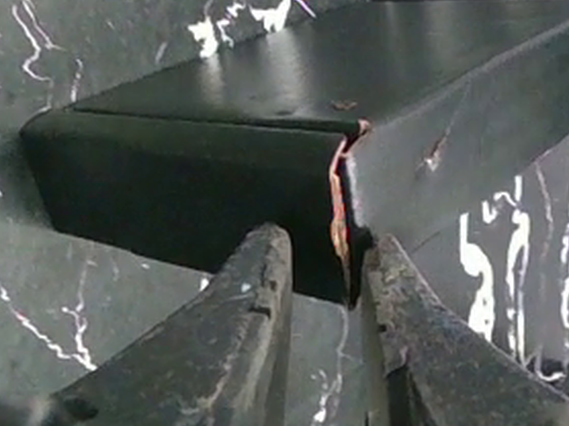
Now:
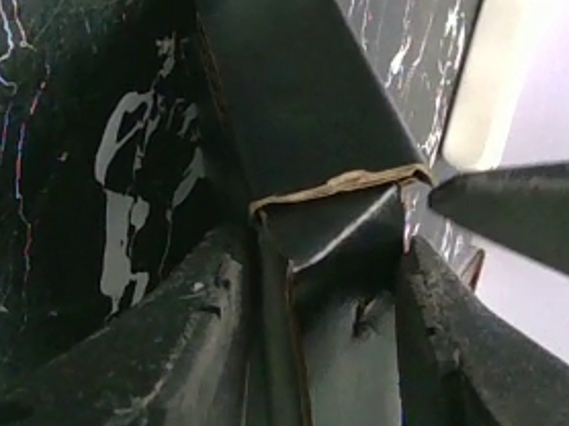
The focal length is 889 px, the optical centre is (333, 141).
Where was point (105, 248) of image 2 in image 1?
hidden
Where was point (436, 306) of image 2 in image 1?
on the gripper
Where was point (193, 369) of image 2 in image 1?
on the gripper
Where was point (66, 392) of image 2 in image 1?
on the gripper
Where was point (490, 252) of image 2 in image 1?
out of view
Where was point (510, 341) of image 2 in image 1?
on the gripper
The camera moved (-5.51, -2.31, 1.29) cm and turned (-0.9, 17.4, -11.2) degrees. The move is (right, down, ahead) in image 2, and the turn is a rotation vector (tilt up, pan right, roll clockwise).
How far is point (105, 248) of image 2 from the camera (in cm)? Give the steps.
Same point in image 1: hidden, so can't triangulate
Estimated depth ≈ 18.8 cm
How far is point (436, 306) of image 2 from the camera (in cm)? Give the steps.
Same point in image 1: it moves with the camera, so can't triangulate
Estimated depth ≈ 10.6 cm
